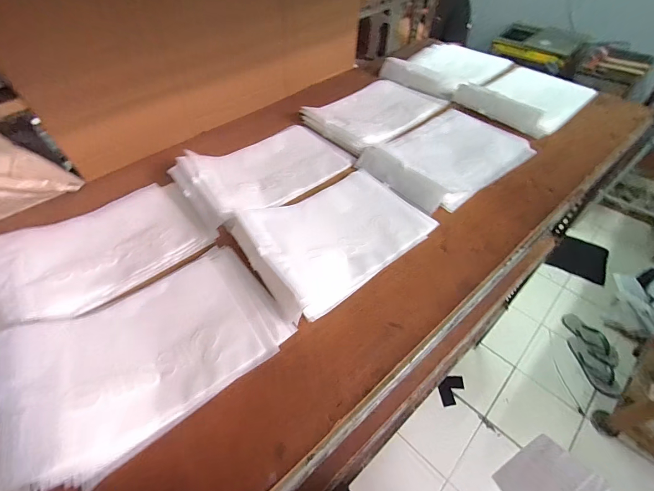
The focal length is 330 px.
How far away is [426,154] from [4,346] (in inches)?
25.32

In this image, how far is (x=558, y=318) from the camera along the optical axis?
171.1 centimetres

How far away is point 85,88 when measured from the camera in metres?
0.543

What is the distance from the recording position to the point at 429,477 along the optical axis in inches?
52.71

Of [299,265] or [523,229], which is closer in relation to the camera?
[299,265]

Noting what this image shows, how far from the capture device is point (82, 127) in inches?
22.37

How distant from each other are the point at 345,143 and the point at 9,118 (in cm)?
52.4

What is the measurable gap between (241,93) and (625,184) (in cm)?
253.8

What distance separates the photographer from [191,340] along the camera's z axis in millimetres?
399

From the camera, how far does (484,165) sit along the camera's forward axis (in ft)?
1.893

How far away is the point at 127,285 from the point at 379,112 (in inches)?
22.79

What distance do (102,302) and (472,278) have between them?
492mm

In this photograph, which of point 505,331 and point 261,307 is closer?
point 261,307

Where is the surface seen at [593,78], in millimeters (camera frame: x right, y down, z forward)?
(1338, -835, 1650)

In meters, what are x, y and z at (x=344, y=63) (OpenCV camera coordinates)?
(0.045, -0.463, 0.837)

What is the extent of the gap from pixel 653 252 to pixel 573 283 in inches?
22.88

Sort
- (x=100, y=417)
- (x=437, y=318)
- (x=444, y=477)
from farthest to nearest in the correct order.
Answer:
(x=444, y=477) > (x=437, y=318) > (x=100, y=417)

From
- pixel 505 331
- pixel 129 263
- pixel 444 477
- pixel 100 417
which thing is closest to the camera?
pixel 100 417

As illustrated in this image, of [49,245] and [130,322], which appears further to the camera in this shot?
[49,245]

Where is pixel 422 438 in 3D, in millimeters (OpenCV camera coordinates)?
(409, 827, 1414)

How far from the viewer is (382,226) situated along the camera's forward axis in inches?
19.93

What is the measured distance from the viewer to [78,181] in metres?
0.599

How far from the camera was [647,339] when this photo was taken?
155.7 cm
